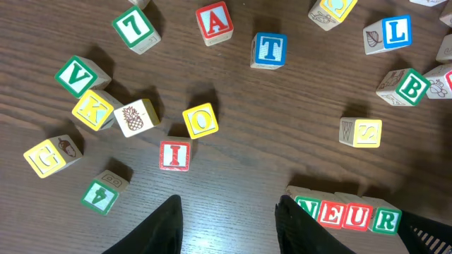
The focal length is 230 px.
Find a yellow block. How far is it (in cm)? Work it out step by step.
Pixel: (44, 159)
Edges: (35, 146), (54, 172)
Size in the image = √((54 − 35)² + (172 − 146)²) = 32 px
Actual size ≈ 3.0 cm
Depth = focal length × actual size / size in the image = 230 × 3.0 / 32 = 21.6 cm
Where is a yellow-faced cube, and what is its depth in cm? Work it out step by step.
Pixel: (200, 119)
Edges: (195, 106), (205, 135)
Size in the image = √((205 − 195)² + (135 − 106)²) = 31 px
Actual size ≈ 3.0 cm
Depth = focal length × actual size / size in the image = 230 × 3.0 / 31 = 22.3 cm
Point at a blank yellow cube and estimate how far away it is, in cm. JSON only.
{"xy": [93, 109], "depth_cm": 22.0}
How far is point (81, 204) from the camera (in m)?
0.26
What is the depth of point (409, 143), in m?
0.28
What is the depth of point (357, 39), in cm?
25.9
